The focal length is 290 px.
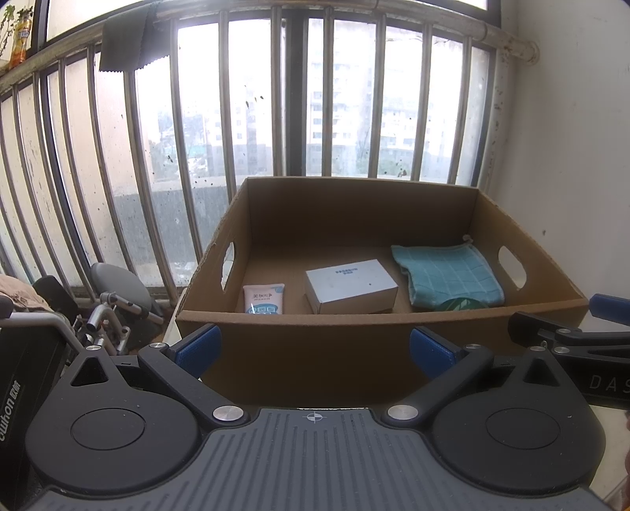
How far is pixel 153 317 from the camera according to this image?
2.344 ft

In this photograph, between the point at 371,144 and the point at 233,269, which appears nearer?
the point at 233,269

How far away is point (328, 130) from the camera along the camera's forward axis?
0.647 meters

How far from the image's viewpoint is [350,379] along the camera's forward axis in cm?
21.9

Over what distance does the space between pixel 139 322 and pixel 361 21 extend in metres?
0.898

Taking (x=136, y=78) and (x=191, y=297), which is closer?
(x=191, y=297)

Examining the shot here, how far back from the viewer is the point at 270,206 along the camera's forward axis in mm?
430

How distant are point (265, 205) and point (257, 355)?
0.274 metres

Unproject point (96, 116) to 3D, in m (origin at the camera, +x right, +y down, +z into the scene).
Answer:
(-0.555, -0.364, 0.534)

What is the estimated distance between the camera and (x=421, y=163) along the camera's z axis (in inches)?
27.73

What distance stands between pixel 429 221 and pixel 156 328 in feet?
2.430

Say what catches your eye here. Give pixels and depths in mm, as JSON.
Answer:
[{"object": "open cardboard box", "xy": [275, 341], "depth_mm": 192}, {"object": "flat white carton", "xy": [350, 285], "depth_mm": 335}, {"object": "small white tube pack", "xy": [263, 300], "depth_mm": 341}, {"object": "dark cloth", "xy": [126, 43], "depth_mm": 423}, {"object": "folded teal cloth", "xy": [447, 275], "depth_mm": 386}, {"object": "grey seat", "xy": [123, 283], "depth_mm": 648}]

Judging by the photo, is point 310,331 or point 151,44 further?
point 151,44

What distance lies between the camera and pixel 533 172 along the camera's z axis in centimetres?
64.4

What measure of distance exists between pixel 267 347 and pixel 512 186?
0.894 metres

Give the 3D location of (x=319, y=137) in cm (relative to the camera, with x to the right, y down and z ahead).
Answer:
(1.2, -29.5, 67.9)

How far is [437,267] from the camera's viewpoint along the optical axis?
399mm

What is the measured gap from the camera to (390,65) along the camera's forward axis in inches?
22.61
